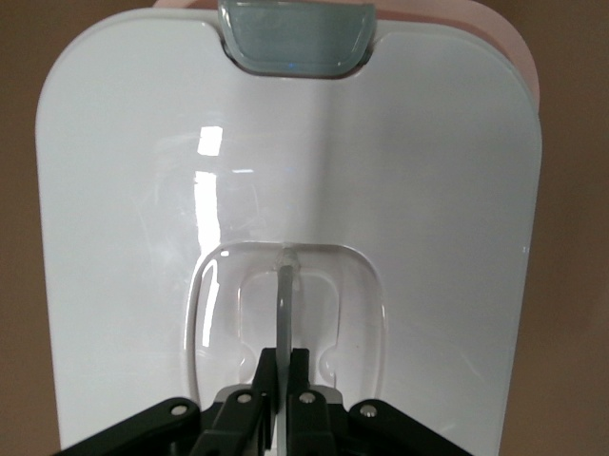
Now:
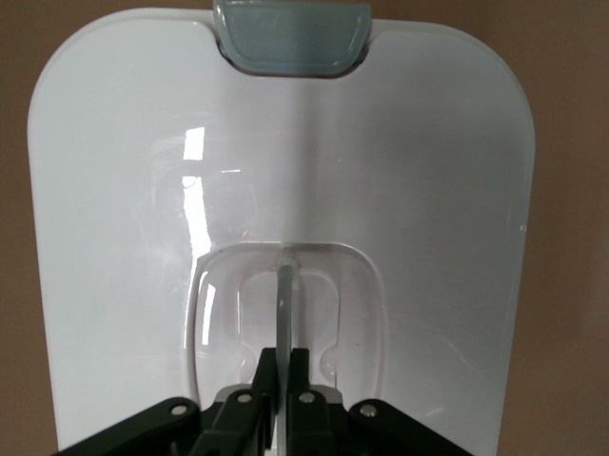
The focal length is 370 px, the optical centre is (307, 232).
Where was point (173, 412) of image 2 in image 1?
on the gripper
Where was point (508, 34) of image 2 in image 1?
[542, 17]
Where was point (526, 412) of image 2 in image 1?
[530, 401]
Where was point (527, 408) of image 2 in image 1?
[532, 397]
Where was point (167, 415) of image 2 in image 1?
on the gripper
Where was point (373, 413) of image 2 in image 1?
on the gripper
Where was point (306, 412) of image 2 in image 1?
on the gripper
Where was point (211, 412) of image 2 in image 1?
on the gripper
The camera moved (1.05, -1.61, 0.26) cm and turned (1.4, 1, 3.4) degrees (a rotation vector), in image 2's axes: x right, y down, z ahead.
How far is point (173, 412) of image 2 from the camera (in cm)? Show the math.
Match in image 1: it moves with the camera, so can't triangulate
Depth ≈ 10.8 cm
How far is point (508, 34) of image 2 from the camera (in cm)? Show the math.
Match in image 1: (542, 17)
Lens distortion: small
With the camera's turn undone = (542, 17) rotated by (-1.4, -1, -3.4) degrees = (517, 18)
Disparity in y = 18 − 34 = -16 px
Pixels from centre = 18 − 232 = -214 px
Depth = (focal length × move down − pixels from centre × move ahead) ÷ disparity = (370 × (-1.61) − (-214) × 0.26) ÷ (-16) = (-595.7 − (-55.64)) ÷ (-16) = -540.06 ÷ (-16) = 33.8 cm
